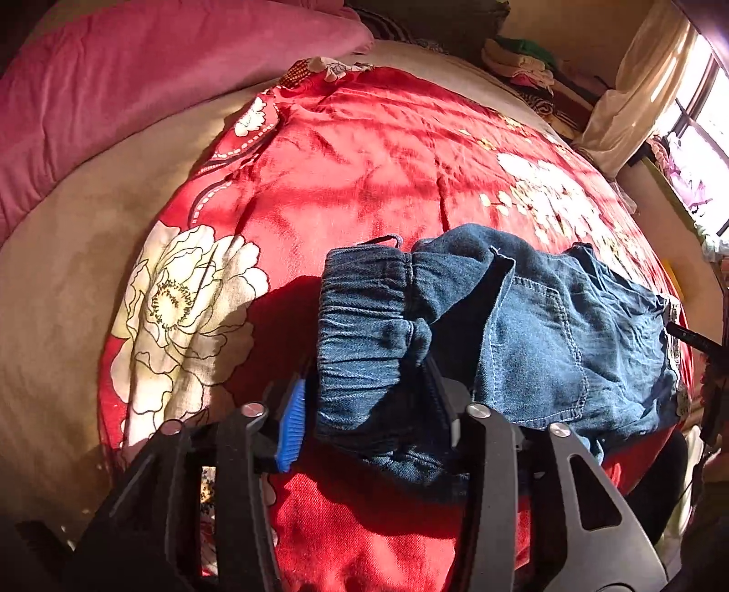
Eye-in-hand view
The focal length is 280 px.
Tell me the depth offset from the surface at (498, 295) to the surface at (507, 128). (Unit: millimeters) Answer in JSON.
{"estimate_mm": 337}

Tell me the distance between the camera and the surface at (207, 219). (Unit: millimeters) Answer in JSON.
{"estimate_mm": 175}

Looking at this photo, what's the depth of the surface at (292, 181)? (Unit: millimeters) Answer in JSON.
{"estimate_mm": 209}

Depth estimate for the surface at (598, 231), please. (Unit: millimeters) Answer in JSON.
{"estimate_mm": 322}

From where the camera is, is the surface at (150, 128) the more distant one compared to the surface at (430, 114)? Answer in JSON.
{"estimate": false}

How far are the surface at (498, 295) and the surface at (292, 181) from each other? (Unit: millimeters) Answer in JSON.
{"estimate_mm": 174}

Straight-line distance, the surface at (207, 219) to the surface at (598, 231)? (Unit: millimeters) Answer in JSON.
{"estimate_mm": 508}

